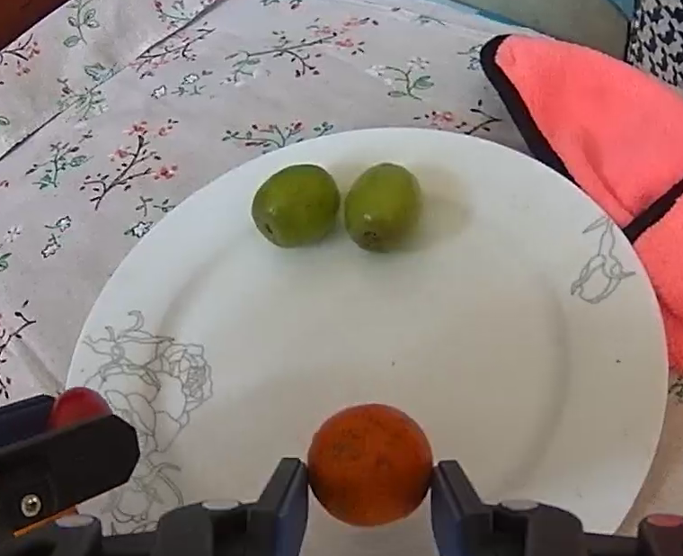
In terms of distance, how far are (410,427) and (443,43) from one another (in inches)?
10.04

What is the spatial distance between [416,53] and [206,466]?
0.236 meters

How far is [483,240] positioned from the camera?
0.242m

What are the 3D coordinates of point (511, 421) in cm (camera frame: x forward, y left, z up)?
(20.0, -5.3, -4.4)

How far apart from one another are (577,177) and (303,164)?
0.104 metres

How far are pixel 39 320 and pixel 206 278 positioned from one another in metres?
0.082

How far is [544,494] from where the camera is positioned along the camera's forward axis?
0.585ft

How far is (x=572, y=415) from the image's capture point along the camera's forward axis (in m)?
0.192

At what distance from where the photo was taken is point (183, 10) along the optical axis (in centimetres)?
40.9

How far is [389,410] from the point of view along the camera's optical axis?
14.5 cm

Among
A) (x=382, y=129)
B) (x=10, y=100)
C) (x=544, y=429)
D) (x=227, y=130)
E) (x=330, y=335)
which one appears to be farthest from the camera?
(x=10, y=100)

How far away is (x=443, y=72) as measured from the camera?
12.77 inches

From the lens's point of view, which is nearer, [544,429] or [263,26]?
[544,429]

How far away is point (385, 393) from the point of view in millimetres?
217

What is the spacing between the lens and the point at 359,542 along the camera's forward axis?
187 millimetres

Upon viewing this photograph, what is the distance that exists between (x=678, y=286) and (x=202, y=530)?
0.178 m

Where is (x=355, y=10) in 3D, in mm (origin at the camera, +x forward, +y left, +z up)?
(373, -7, 158)

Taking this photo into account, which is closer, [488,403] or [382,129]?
[488,403]

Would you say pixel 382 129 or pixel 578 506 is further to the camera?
pixel 382 129

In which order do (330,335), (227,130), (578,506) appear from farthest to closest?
(227,130) → (330,335) → (578,506)

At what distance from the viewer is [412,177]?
241 mm

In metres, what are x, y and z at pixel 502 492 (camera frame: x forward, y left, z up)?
(0.185, -0.047, -0.062)

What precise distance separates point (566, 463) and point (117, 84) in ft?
1.110
